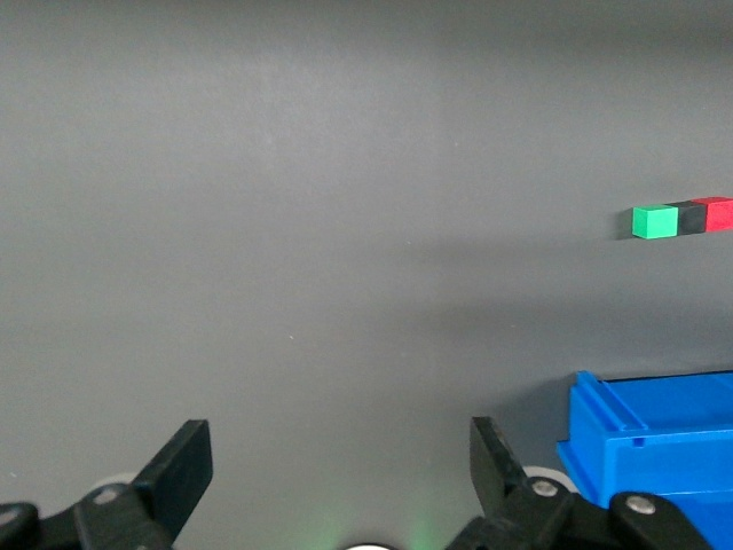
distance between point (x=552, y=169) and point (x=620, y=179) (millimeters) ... 86
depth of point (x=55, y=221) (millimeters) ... 590
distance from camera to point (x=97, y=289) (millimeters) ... 617
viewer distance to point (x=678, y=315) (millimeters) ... 599
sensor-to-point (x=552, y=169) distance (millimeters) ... 549
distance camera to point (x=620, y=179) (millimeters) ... 550
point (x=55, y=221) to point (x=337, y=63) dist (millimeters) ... 428
